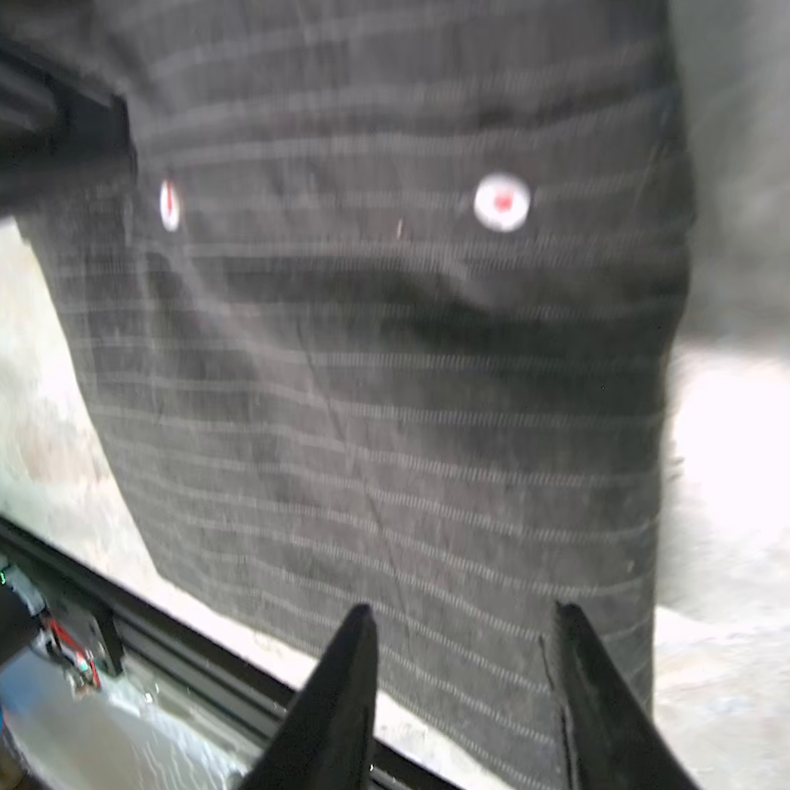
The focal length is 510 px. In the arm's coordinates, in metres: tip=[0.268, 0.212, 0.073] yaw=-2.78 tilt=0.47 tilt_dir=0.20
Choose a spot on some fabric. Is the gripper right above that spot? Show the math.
Fabric: at (373, 381)
Where the gripper would land: (536, 476)
Gap right in the picture: about -0.043 m
Gap up in the picture: about 0.021 m
Picture right, in the arm's axes = (cos(yaw), sin(yaw)) = (cos(-2.78), sin(-2.78)) = (-0.935, -0.354)
Picture up, in the arm's axes = (-sin(yaw), cos(yaw)) = (0.354, -0.935)
Move = gap right * picture right + gap up * picture up = -0.043 * (-0.935, -0.354) + 0.021 * (0.354, -0.935) = (0.048, -0.004) m
New position = tip + move = (0.268, 0.212) + (0.048, -0.004) = (0.316, 0.208) m
Distance to move = sqrt(0.048^2 + (-0.004)^2) = 0.048 m
Lined up (within 0.02 m)? 0.048 >= 0.02, so no
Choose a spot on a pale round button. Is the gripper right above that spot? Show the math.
Pale round button: at (504, 195)
Where the gripper would land: (536, 476)
Gap right in the picture: about -0.011 m
Gap up in the picture: about 0.067 m
Picture right, in the arm's axes = (cos(yaw), sin(yaw)) = (cos(-2.78), sin(-2.78)) = (-0.935, -0.354)
Picture up, in the arm's axes = (-sin(yaw), cos(yaw)) = (0.354, -0.935)
Move = gap right * picture right + gap up * picture up = -0.011 * (-0.935, -0.354) + 0.067 * (0.354, -0.935) = (0.034, -0.059) m
New position = tip + move = (0.268, 0.212) + (0.034, -0.059) = (0.302, 0.153) m
Distance to move = sqrt(0.034^2 + (-0.059)^2) = 0.068 m
Lined up (within 0.02 m)? 0.068 >= 0.02, so no
